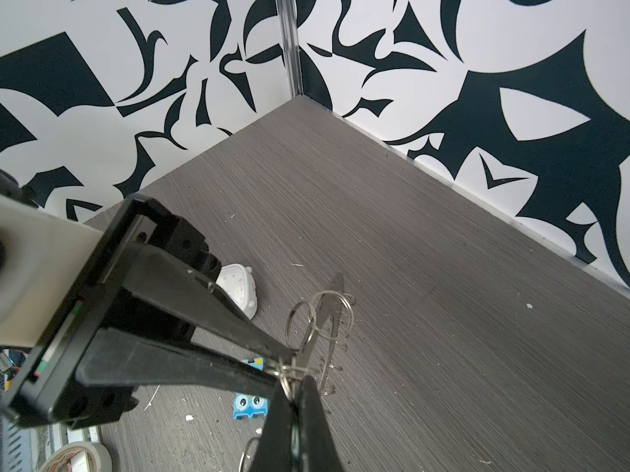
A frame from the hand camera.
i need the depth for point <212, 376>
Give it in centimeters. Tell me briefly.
Looks like 10.5 cm.
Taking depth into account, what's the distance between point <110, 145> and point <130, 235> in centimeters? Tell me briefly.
Best guess: 65.5 cm.
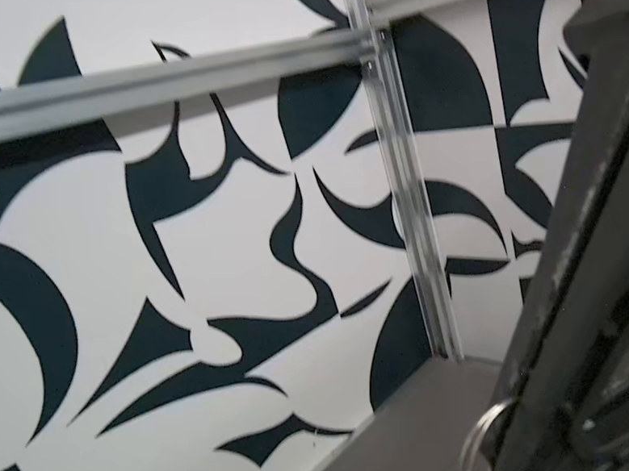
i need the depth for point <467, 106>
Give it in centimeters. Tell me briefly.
Looks like 66.4 cm.
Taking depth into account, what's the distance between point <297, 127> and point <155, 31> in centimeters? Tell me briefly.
Best guess: 16.5 cm.
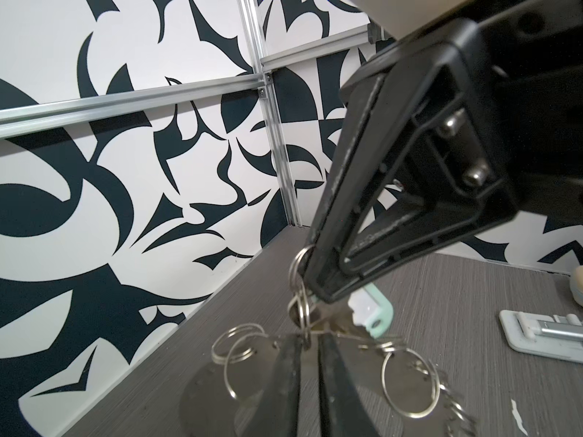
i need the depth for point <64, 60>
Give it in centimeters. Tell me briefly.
Looks like 38.0 cm.
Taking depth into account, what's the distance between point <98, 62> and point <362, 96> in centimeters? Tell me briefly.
Best guess: 50.7 cm.
